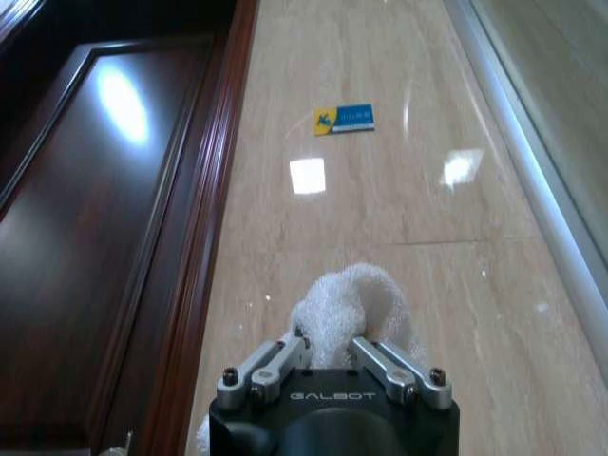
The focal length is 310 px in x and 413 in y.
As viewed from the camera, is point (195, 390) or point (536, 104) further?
point (536, 104)

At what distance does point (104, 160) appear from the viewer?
0.791 meters

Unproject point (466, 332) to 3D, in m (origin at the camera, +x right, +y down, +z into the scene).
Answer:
(0.230, 0.108, 0.438)

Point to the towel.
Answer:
[353, 306]

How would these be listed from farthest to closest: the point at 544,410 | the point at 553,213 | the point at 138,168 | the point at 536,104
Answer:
the point at 138,168 → the point at 536,104 → the point at 553,213 → the point at 544,410

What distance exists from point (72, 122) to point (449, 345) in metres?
1.039

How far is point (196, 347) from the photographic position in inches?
17.71

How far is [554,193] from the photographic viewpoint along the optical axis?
49.0cm

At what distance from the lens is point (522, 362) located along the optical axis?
0.410 meters

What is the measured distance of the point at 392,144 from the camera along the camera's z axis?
24.30 inches

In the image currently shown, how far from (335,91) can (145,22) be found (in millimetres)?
768

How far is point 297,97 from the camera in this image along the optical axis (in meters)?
0.693

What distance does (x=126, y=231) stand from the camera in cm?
67.8

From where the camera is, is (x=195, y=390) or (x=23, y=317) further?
(x=23, y=317)

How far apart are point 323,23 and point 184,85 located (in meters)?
0.421

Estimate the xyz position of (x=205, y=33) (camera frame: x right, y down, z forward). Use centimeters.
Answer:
(-33.4, -49.5, 104.0)

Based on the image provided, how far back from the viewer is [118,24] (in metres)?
1.058

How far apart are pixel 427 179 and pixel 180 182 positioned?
0.543m
